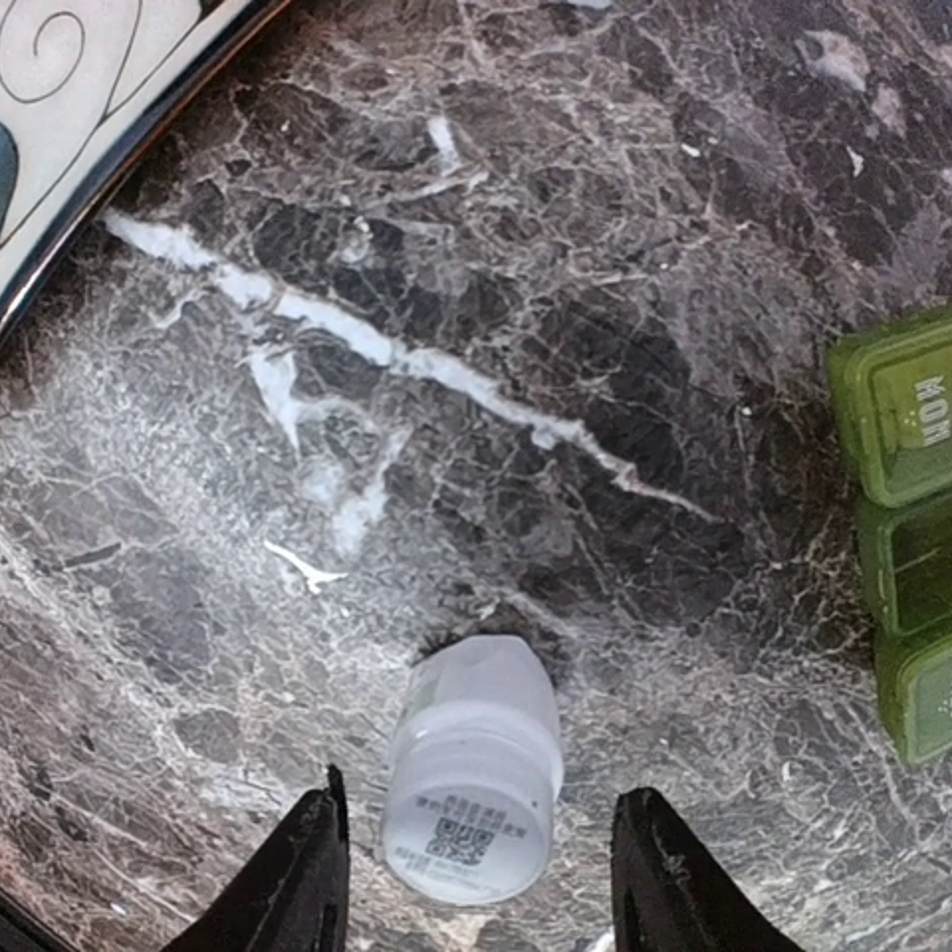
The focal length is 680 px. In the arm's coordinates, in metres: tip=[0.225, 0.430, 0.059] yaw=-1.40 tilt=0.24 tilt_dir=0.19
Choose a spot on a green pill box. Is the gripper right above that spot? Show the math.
Green pill box: pixel (929, 387)
Where the gripper would land: (479, 822)
Gap right in the image: about 0.075 m
Gap up in the image: about 0.064 m
Image right, in the arm's axes = (cos(yaw), sin(yaw)) = (cos(-1.40), sin(-1.40)) = (0.170, -0.985)
Image up, in the arm's axes = (-sin(yaw), cos(yaw)) = (0.985, 0.170)
Move = gap right * image right + gap up * image up = 0.075 * (0.170, -0.985) + 0.064 * (0.985, 0.170) = (0.076, -0.063) m
Goal = tip + move = (0.225, 0.430) + (0.076, -0.063) = (0.301, 0.367) m
Distance to move = sqrt(0.076^2 + (-0.063)^2) = 0.099 m
Lined up (within 0.02 m)? 0.099 >= 0.02, so no
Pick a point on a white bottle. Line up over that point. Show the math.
White bottle: pixel (476, 748)
Where the gripper would land: (479, 822)
Gap right in the image: about -0.001 m
Gap up in the image: about 0.012 m
Image right, in the arm's axes = (cos(yaw), sin(yaw)) = (cos(-1.40), sin(-1.40)) = (0.170, -0.985)
Image up, in the arm's axes = (-sin(yaw), cos(yaw)) = (0.985, 0.170)
Move = gap right * image right + gap up * image up = -0.001 * (0.170, -0.985) + 0.012 * (0.985, 0.170) = (0.012, 0.003) m
Goal = tip + move = (0.225, 0.430) + (0.012, 0.003) = (0.237, 0.433) m
Distance to move = sqrt(0.012^2 + 0.003^2) = 0.012 m
Lined up before the move (within 0.02 m)? 0.012 < 0.02, so yes
